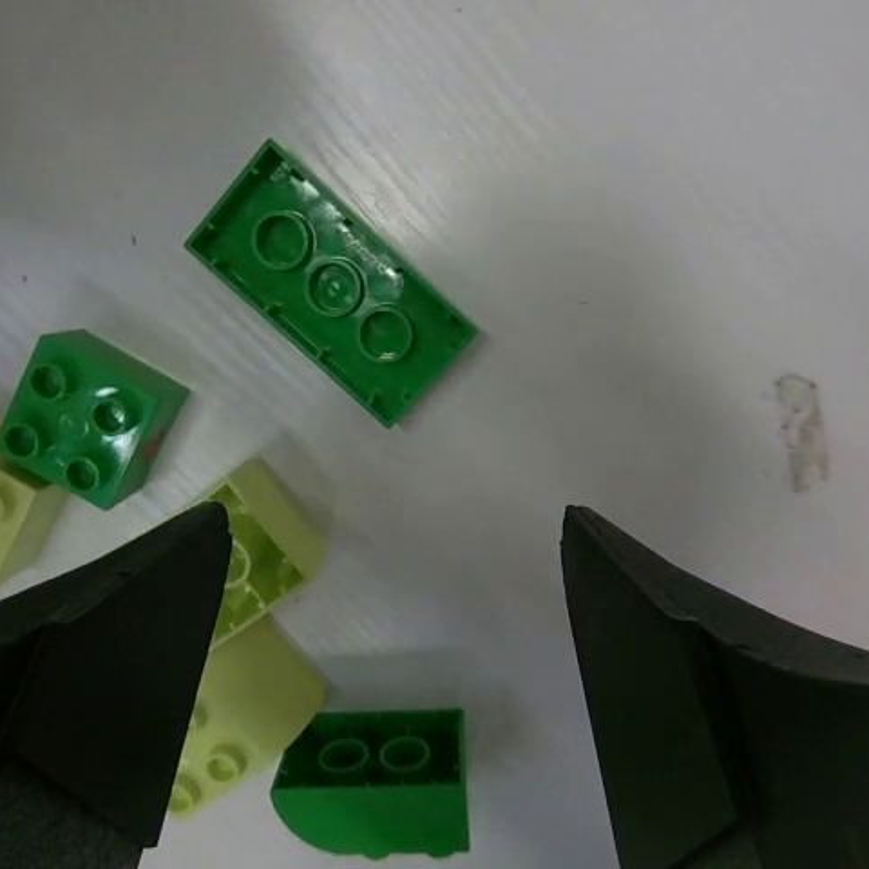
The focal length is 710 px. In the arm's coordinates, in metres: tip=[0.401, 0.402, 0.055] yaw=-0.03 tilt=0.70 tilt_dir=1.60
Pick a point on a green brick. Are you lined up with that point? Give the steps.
Green brick: at (281, 236)
Spot straight below the gripper: (405, 480)
Gap right in the picture ≈ -0.027 m
Gap up in the picture ≈ 0.060 m
Picture right, in the arm's axes = (cos(yaw), sin(yaw)) = (cos(-0.03), sin(-0.03)) = (1.000, -0.030)
Picture up, in the arm's axes = (-sin(yaw), cos(yaw)) = (0.030, 1.000)
Move = gap right × picture right + gap up × picture up = -0.027 × (1.000, -0.030) + 0.060 × (0.030, 1.000) = (-0.025, 0.061) m
Goal = tip + move = (0.401, 0.402) + (-0.025, 0.061) = (0.376, 0.463) m
Distance to move = √((-0.025)² + 0.061²) = 0.066 m
Lined up (within 0.02 m)? 0.066 ≥ 0.02, so no
